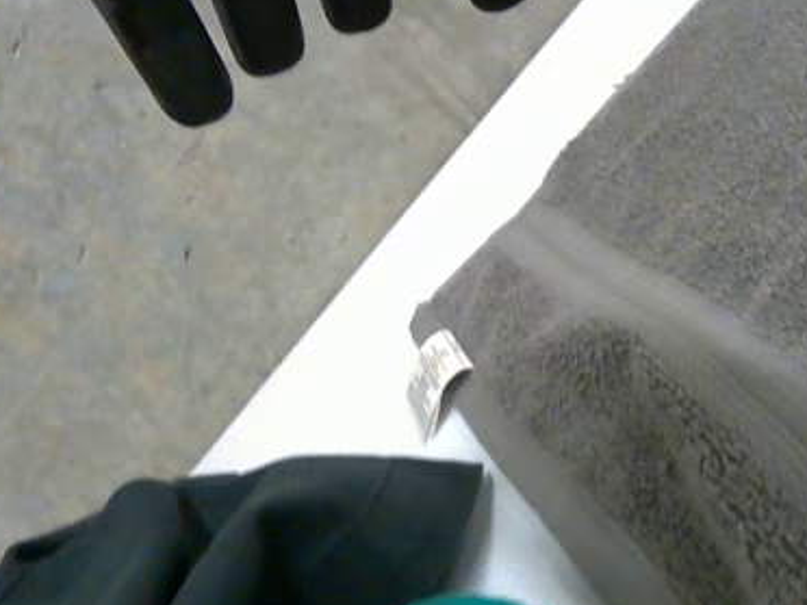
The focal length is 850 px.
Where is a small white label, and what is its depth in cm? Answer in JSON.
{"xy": [434, 378], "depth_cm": 40.6}
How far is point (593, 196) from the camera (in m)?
0.417
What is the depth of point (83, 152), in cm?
54.3
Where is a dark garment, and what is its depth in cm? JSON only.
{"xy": [211, 597], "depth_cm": 21.4}
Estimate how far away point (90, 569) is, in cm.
26.3
